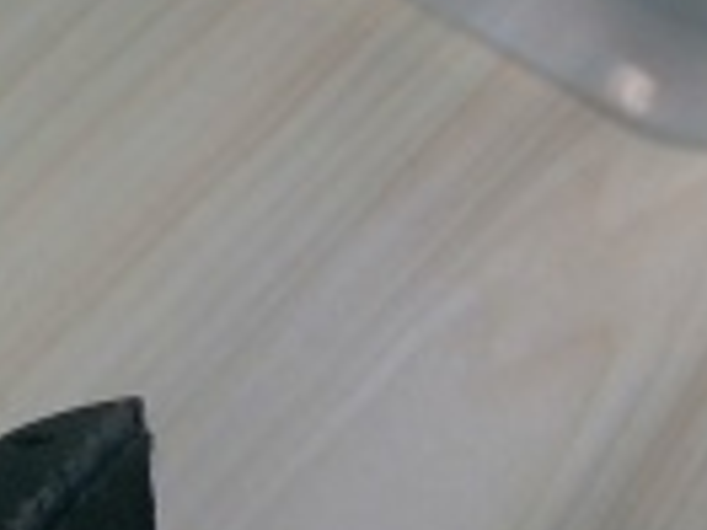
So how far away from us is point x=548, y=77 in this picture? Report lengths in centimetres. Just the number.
24.9
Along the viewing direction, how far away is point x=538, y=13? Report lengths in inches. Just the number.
10.1
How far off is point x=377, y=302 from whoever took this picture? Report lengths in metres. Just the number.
0.227
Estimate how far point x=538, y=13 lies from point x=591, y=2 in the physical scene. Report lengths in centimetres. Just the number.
1.2
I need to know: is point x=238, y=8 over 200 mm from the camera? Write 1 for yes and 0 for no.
1
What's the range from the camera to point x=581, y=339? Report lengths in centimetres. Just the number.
21.7
